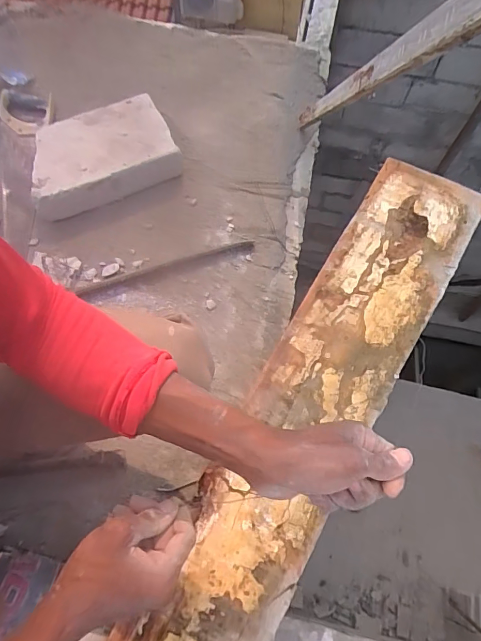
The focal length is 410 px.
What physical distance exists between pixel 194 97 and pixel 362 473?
3.341 ft

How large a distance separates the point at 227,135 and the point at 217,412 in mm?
833

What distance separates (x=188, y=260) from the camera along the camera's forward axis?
857mm

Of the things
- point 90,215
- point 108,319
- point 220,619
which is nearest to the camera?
point 108,319

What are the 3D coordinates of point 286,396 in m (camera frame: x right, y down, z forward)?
(0.065, 0.107, 0.582)

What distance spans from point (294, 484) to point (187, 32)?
1.260 m

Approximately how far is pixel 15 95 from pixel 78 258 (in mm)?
495

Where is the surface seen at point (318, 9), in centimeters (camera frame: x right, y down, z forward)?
(26.1, -104.4, 138.7)

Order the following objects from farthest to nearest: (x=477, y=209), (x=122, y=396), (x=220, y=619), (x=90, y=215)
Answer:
1. (x=90, y=215)
2. (x=477, y=209)
3. (x=220, y=619)
4. (x=122, y=396)

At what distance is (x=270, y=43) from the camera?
1134 millimetres

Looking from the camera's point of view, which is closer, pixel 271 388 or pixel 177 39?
pixel 271 388

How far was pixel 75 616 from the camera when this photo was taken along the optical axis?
344 mm

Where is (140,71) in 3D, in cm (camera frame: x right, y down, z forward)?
(-26.8, -67.2, 111.3)

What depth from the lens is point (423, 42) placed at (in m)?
0.359

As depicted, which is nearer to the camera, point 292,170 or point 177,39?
point 292,170

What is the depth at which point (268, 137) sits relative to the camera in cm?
101.7

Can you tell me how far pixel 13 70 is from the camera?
102.5 cm

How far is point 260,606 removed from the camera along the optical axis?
0.511 m

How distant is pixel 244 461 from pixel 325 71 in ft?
3.687

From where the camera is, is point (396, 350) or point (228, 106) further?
point (228, 106)

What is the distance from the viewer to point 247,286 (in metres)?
0.844

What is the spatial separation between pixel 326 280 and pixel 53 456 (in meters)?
0.530

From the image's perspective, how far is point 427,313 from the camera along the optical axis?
61.6 centimetres
